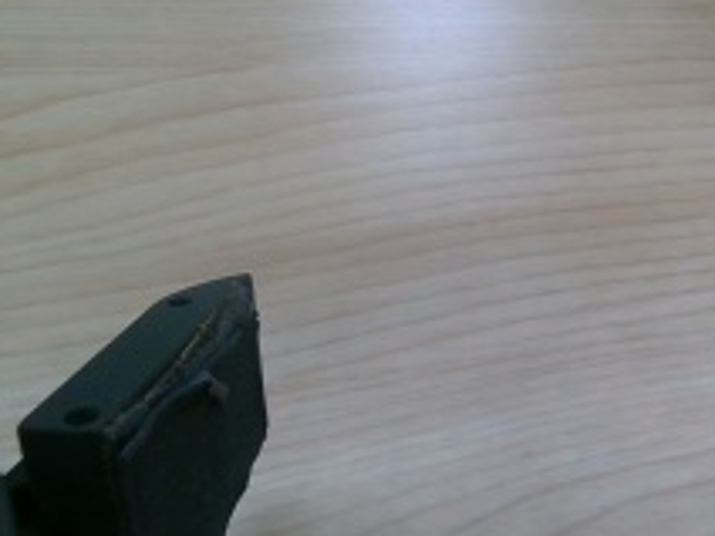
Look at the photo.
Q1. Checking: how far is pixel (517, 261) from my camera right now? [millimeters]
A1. 151 mm

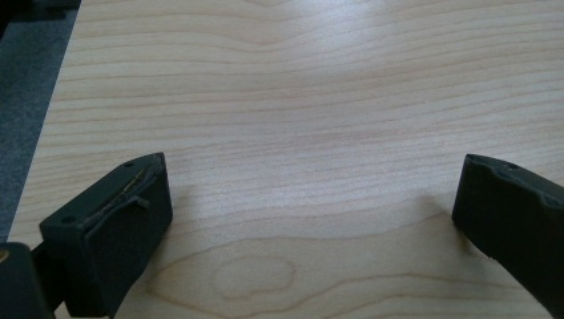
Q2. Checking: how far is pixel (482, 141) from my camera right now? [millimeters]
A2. 107 mm

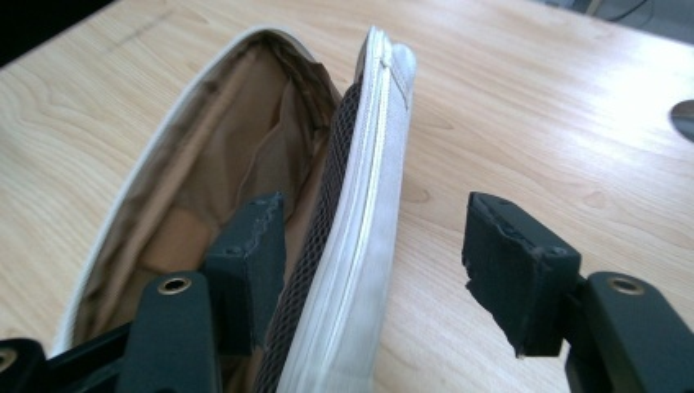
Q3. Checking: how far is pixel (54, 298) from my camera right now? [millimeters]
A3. 222 mm

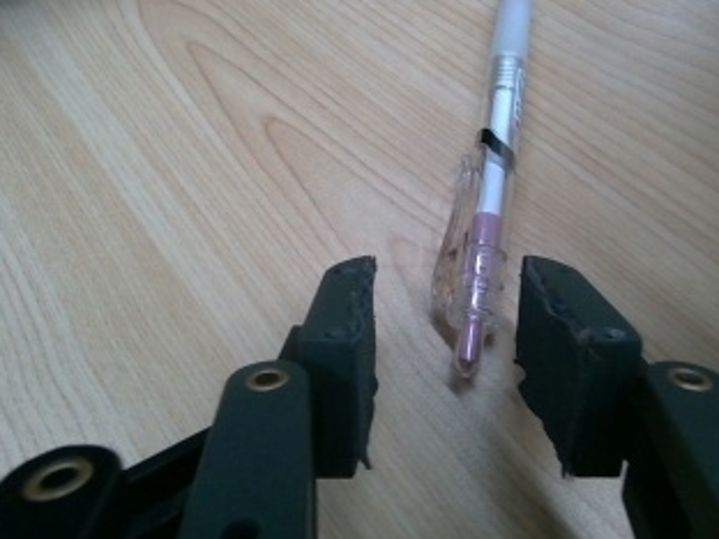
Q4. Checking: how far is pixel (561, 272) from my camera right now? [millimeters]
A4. 85 mm

